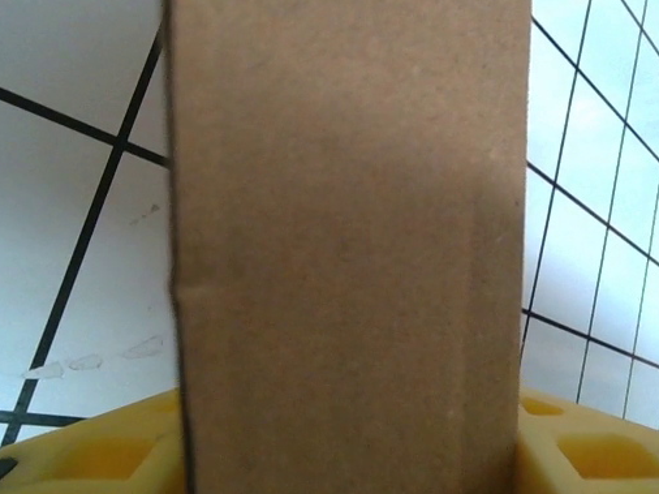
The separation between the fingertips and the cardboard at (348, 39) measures 6.6 centimeters.
